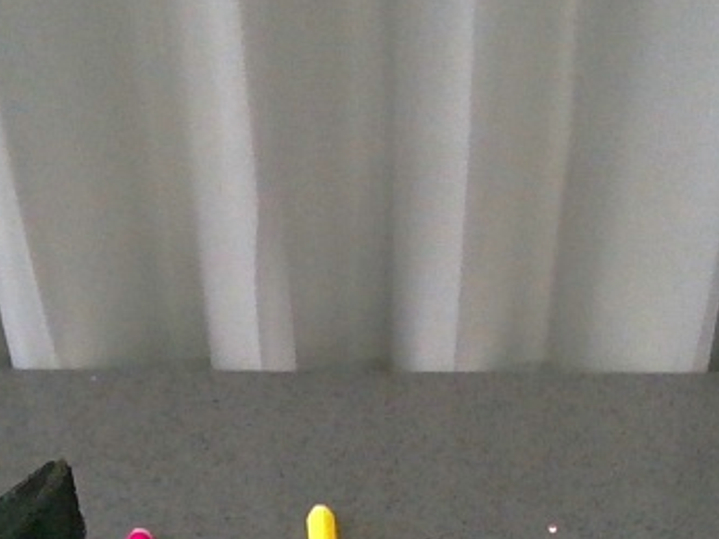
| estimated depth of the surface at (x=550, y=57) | 56.9 cm |
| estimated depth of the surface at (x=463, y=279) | 61.3 cm |
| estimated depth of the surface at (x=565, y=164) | 60.7 cm |
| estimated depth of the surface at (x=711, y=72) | 54.8 cm |
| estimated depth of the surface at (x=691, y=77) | 55.3 cm |
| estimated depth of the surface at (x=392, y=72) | 57.0 cm |
